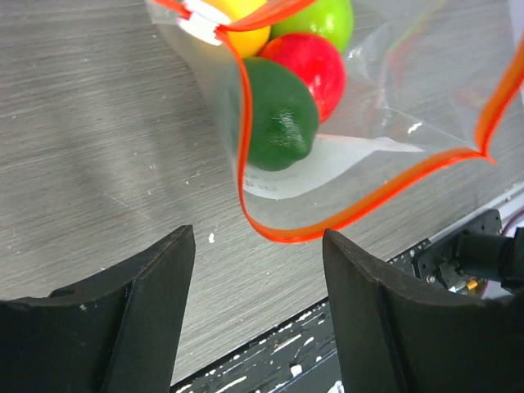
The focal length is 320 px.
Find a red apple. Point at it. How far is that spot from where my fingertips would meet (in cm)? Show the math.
Where the fingertips would meet: pixel (257, 234), depth ≈ 14.9 cm
Red apple: pixel (306, 53), depth ≈ 24.3 cm
Ahead = object depth - fingertip depth = 24.3 - 14.9 = 9.4 cm
Right of the fingertips ≈ 3.6 cm
Down from the fingertips ≈ -12.7 cm
Straight-line distance = √(ahead² + right² + down²) = √(9.4² + 3.6² + (-12.7)²) = 16.2 cm
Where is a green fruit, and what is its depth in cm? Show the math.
Pixel: (286, 118)
Edge pixels: (280, 65), (284, 168)
Span in the image = √((284 - 280)² + (168 - 65)²) = 103 px
Actual span ≈ 6.7 cm
Distance from the camera = focal length × actual span / span in the image = 320 × 6.7 / 103 = 20.8 cm
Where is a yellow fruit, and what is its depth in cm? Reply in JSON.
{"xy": [248, 42], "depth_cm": 25.0}
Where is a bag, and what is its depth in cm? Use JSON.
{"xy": [434, 67], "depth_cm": 44.3}
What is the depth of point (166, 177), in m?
0.286
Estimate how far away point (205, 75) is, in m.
0.280
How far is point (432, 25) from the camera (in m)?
0.440
